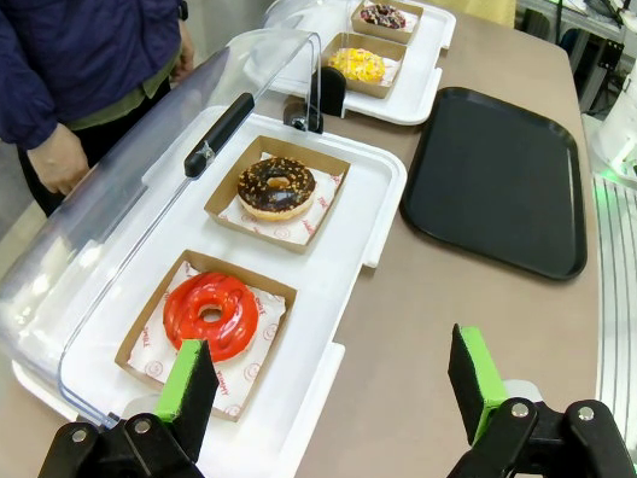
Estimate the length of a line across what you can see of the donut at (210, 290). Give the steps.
True size ≈ 9.2 cm
Opposite edges: (165, 300), (255, 329)
Size in the image = √((255 - 165)² + (329 - 300)²) = 95 px
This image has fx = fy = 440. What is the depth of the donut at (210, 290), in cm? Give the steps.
Distance from the camera = focal length · true size / size in the image = 440 · 9.2 / 95 = 42.6 cm
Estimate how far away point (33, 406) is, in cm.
35.8
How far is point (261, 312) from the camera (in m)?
0.43
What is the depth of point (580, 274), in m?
0.48
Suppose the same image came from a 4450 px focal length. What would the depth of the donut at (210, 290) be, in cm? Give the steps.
Distance from the camera = focal length · true size / size in the image = 4450 · 9.2 / 95 = 430.9 cm
